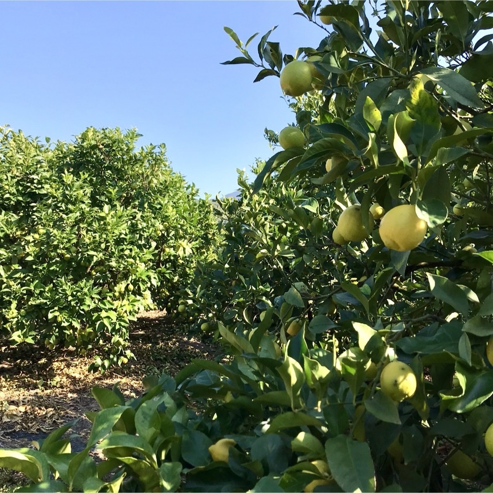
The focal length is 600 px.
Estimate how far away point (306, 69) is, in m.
1.155
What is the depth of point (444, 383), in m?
0.940
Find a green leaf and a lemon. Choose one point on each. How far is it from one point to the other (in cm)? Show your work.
Green leaf: at (422, 114), depth ≈ 87.1 cm
Lemon: at (402, 228), depth ≈ 87.1 cm
Difference in the image plane ≈ 16.8 cm
Depth difference = 87.1 − 87.1 = 0.0 cm
Distance = √(difference in the image plane² + depth difference²) = √(16.8² + 0.0²) = 16.8 cm
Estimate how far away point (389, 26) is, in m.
1.123
